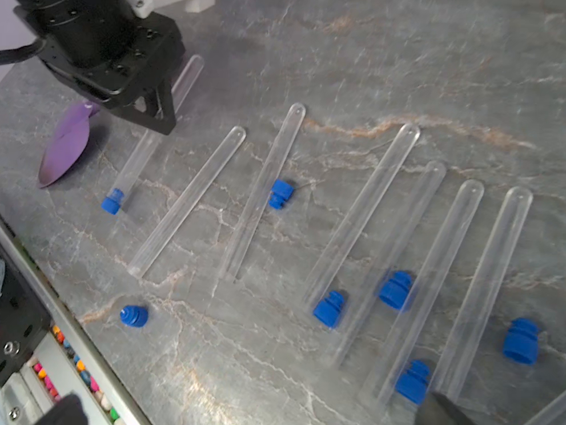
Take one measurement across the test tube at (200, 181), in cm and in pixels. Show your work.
Actual size ≈ 15.5 cm
Edge pixels: (132, 275), (241, 127)
Size in the image = sqrt((241 - 132)^2 + (275 - 127)^2) = 184 px
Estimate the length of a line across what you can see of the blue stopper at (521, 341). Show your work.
Actual size ≈ 2.4 cm
Edge pixels: (518, 361), (526, 318)
Size in the image = sqrt((526 - 518)^2 + (361 - 318)^2) = 44 px
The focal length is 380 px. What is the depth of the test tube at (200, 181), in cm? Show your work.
Depth = focal length * actual size / size in the image = 380 * 15.5 / 184 = 32.0 cm
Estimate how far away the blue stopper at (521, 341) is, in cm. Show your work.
Depth = focal length * actual size / size in the image = 380 * 2.4 / 44 = 20.7 cm
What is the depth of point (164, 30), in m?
0.265
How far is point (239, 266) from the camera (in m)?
0.300
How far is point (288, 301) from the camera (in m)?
0.276
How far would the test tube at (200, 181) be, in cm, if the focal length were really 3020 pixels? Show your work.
Depth = focal length * actual size / size in the image = 3020 * 15.5 / 184 = 254.4 cm
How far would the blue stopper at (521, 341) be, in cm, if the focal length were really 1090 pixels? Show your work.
Depth = focal length * actual size / size in the image = 1090 * 2.4 / 44 = 59.5 cm
